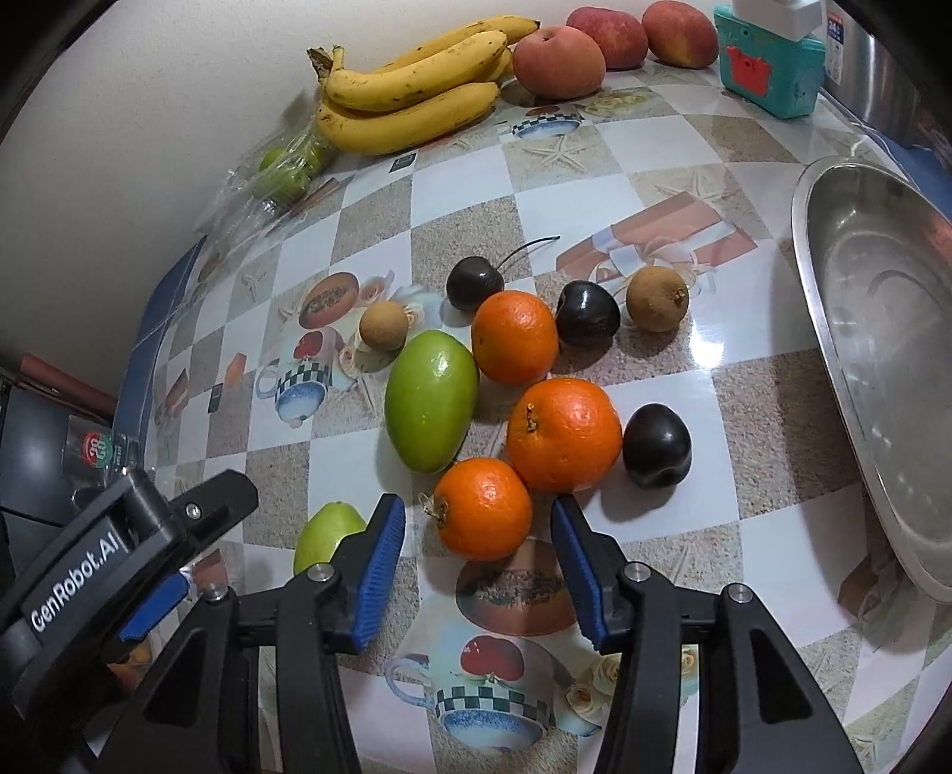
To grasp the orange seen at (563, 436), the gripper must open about 1.5 inches.
